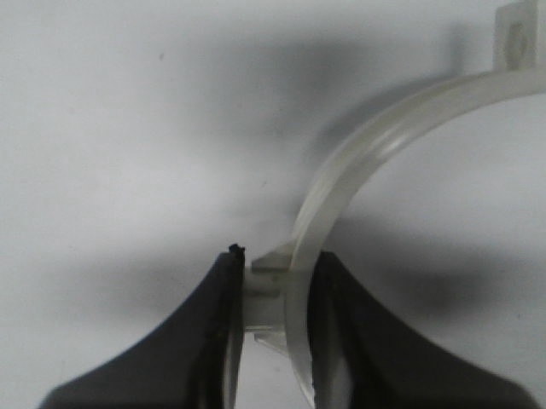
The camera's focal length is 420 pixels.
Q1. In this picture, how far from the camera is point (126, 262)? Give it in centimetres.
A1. 14.5

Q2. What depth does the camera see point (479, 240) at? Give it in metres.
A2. 0.150

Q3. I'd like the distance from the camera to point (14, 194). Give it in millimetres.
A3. 138

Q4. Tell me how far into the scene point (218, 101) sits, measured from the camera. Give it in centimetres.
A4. 13.6

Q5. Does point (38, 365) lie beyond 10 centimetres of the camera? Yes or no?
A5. Yes.

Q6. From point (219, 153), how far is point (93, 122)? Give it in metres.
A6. 0.041

